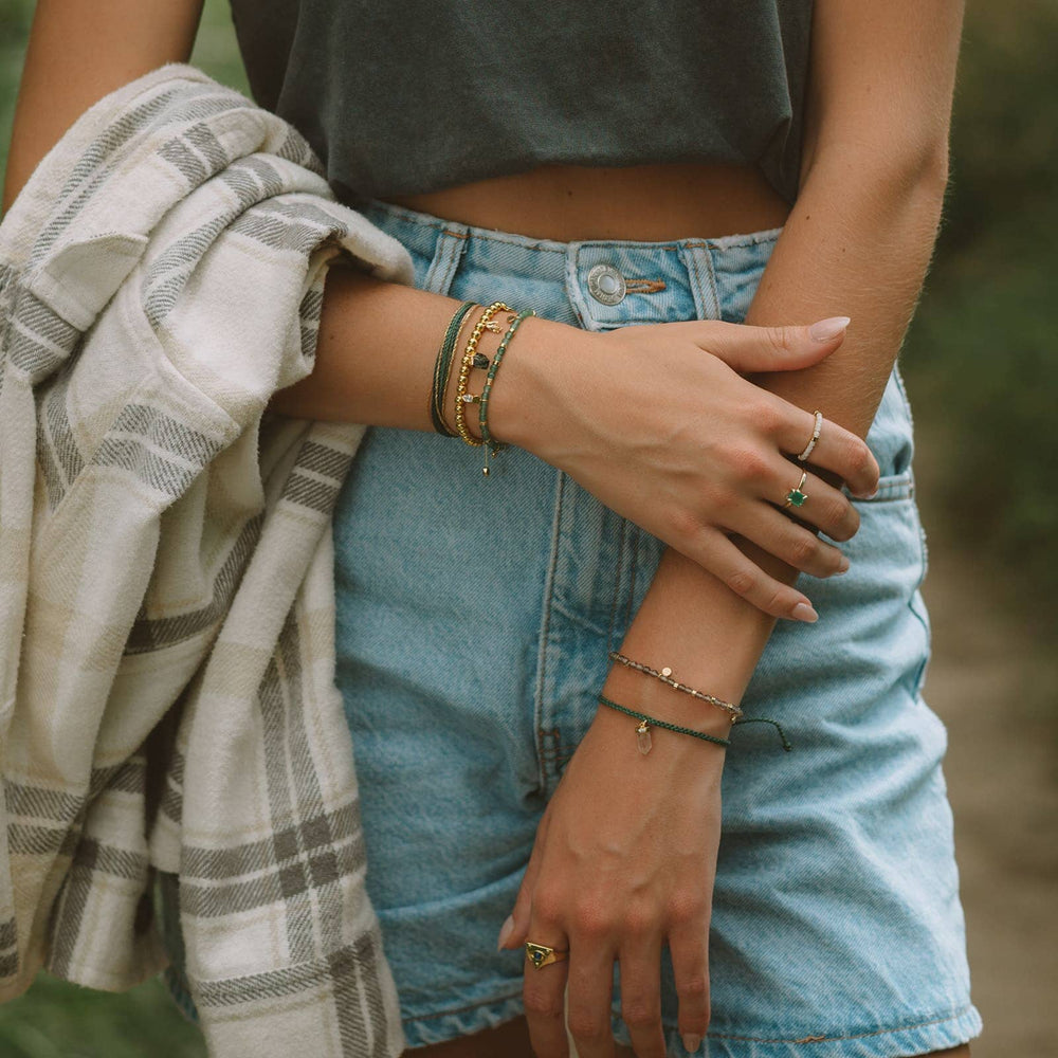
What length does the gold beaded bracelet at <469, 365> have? In the real world, the longest dimension of the gold beaded bracelet at <469, 365> is about 5.8 cm.
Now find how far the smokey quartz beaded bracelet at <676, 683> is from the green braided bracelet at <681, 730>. The smokey quartz beaded bracelet at <676, 683> lies at a distance from the green braided bracelet at <681, 730> of about 1.9 cm.
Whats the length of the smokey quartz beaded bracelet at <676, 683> The longest visible dimension of the smokey quartz beaded bracelet at <676, 683> is 6.0 cm.
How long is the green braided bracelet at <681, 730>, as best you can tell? The estimated length of the green braided bracelet at <681, 730> is 7.9 cm.
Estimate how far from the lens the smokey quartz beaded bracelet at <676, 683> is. The smokey quartz beaded bracelet at <676, 683> sits 77.2 cm from the camera.
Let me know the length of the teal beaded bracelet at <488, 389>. In the real world, the longest dimension of the teal beaded bracelet at <488, 389> is about 7.1 cm.
